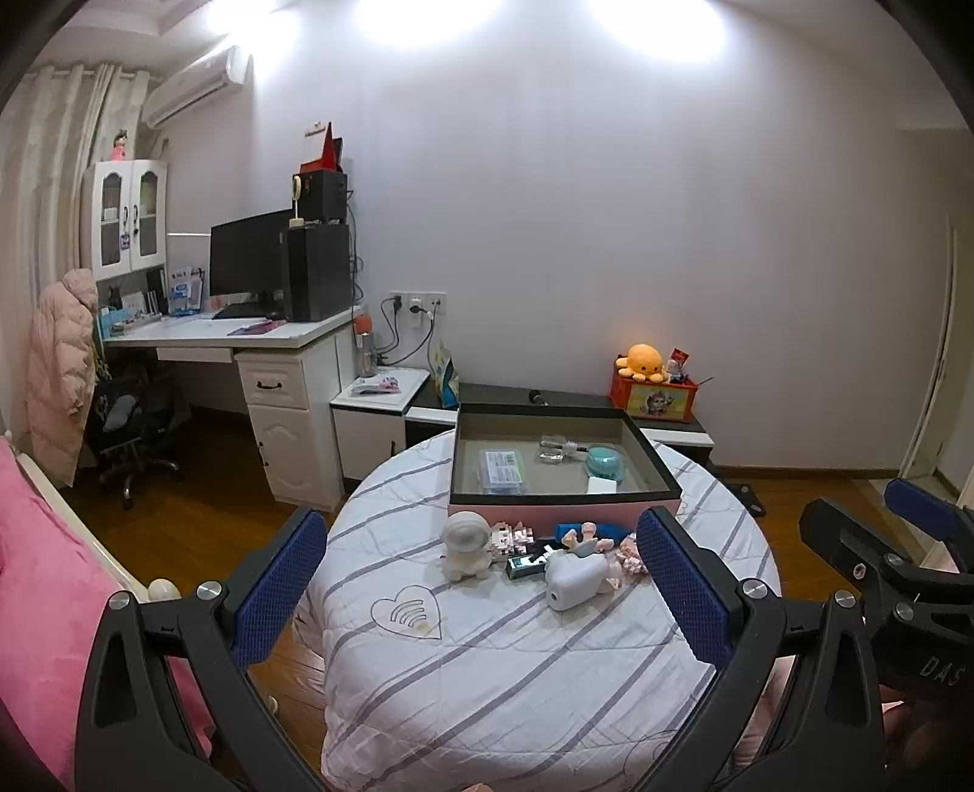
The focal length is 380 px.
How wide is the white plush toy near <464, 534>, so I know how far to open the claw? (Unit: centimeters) To grasp the white plush toy near <464, 534>, the gripper must open about 4.1 centimeters.
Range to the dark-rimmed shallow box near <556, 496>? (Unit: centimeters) In this image, the depth of the dark-rimmed shallow box near <556, 496> is roughly 39.1 centimeters.
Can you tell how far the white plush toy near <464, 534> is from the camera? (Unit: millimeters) The white plush toy near <464, 534> is at a depth of 344 millimeters.
